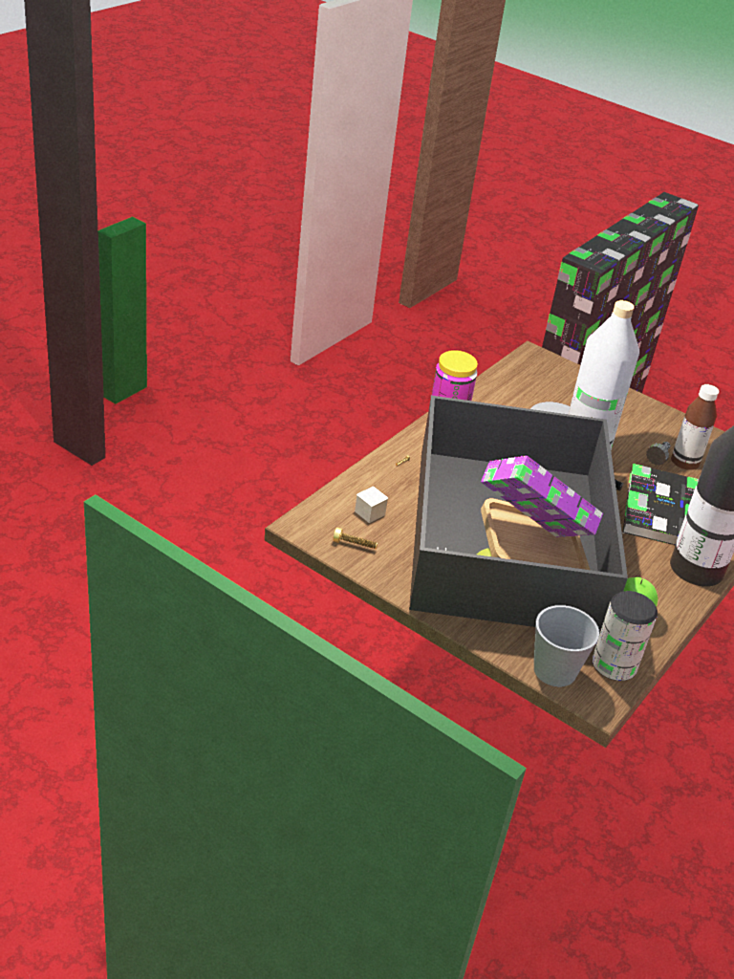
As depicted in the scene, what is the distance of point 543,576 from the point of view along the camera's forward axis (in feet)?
5.665

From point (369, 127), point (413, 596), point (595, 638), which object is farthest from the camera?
point (369, 127)

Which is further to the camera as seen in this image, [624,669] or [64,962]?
[64,962]

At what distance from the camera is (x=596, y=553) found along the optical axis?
1928 millimetres

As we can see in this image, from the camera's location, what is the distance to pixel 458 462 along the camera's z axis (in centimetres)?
208.7

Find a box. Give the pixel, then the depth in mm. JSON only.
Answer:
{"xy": [542, 497], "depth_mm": 1761}

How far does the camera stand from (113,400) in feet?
12.031

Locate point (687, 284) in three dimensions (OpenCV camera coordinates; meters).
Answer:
(1.261, -0.806, 4.717)

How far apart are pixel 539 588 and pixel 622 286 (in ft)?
5.737

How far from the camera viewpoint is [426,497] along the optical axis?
5.942ft

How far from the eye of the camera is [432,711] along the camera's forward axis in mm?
1299

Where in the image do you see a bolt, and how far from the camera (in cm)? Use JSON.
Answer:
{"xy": [658, 453], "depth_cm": 213.4}

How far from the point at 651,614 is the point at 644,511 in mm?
378

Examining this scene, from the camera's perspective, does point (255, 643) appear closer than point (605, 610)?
Yes

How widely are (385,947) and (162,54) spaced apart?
5.419 m

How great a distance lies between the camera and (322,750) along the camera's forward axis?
143.3cm

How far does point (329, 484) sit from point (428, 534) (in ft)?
0.649

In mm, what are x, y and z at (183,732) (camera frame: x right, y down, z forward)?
(-249, 329, 1621)

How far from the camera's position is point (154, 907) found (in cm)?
193.9
